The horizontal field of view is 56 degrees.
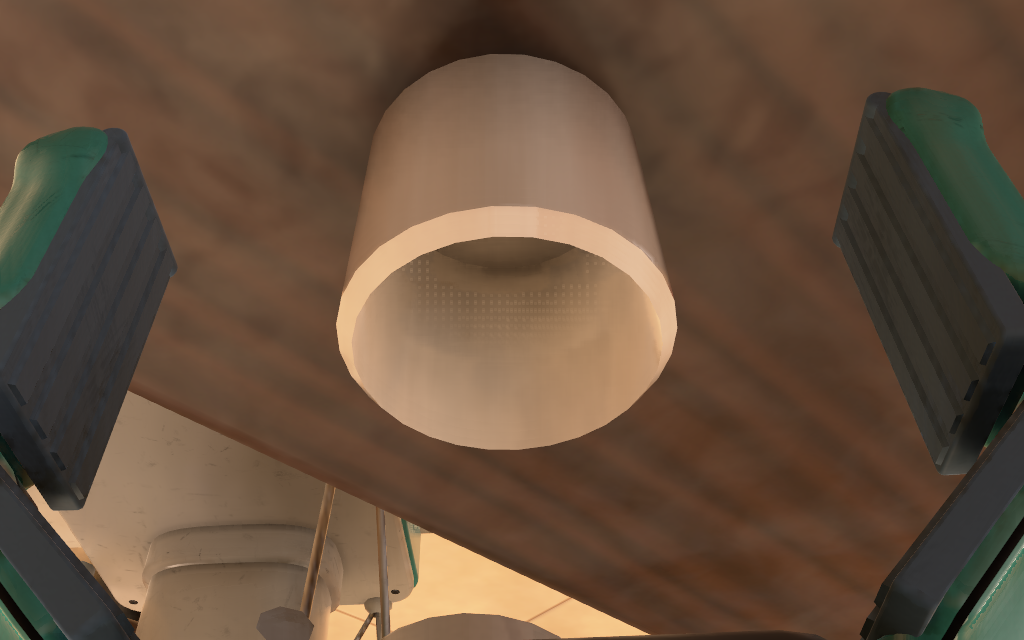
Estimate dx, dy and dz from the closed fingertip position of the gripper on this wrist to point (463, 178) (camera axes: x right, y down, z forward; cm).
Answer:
(-0.9, -1.1, 7.5)

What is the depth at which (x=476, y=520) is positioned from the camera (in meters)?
0.398

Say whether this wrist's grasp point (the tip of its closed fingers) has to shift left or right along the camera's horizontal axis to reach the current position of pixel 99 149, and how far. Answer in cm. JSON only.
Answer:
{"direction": "left", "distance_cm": 5.0}

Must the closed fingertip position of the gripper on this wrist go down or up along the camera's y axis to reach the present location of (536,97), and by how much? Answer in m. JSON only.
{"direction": "up", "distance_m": 0.034}

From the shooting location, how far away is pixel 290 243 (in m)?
0.292

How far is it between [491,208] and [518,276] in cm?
9.3

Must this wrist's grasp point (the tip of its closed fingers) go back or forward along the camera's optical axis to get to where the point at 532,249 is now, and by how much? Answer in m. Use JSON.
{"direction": "forward", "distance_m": 0.156}

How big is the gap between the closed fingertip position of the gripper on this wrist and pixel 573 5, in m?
0.121

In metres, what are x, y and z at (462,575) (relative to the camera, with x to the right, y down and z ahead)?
(-0.069, 0.354, 1.345)

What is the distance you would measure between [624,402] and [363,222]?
78mm

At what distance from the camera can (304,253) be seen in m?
0.295

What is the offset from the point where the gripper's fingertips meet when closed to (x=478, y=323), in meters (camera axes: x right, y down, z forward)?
(-0.008, 0.020, 0.145)

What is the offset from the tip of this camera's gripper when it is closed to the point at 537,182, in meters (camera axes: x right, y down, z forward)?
(0.007, -0.010, 0.073)

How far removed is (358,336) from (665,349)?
0.073m

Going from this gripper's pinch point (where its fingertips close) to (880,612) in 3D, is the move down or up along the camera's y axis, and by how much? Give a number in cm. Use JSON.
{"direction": "down", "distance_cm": 4.3}

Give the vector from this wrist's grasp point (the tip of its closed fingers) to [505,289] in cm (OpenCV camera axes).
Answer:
(0.0, 1.0, 15.5)

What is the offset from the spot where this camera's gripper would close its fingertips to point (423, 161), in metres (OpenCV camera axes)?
(-0.018, -0.017, 0.086)

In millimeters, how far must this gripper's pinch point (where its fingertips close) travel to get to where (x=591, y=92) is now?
123

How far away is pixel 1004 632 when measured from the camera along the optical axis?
0.261ft

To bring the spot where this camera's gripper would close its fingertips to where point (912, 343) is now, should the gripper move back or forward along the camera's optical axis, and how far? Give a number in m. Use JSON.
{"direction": "back", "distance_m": 0.020}
